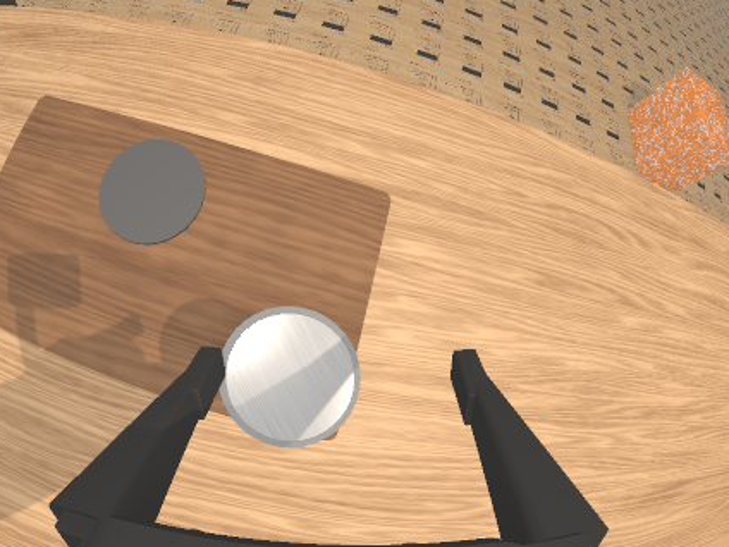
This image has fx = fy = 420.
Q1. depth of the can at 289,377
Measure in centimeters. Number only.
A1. 18.4

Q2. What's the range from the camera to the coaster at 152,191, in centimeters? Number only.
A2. 29.8

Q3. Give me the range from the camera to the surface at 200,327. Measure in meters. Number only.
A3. 0.292

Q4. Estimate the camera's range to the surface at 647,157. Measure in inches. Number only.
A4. 55.3

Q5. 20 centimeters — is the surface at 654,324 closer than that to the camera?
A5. no

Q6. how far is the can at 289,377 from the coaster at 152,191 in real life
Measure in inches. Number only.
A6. 8.1

